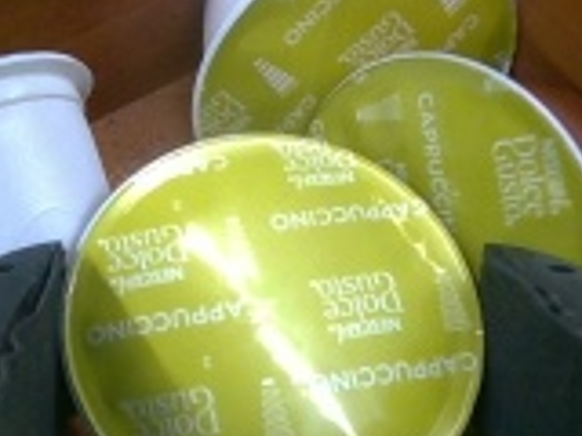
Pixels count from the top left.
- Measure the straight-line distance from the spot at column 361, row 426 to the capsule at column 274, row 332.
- The distance is about 0.013 meters.
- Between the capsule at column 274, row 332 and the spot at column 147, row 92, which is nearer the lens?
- Pretty sure it's the capsule at column 274, row 332.
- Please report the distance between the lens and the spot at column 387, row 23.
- The camera is 0.122 meters from the spot at column 387, row 23.
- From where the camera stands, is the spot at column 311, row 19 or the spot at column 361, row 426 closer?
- Looks like the spot at column 361, row 426.
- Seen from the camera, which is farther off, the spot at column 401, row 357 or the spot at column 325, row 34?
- That would be the spot at column 325, row 34.
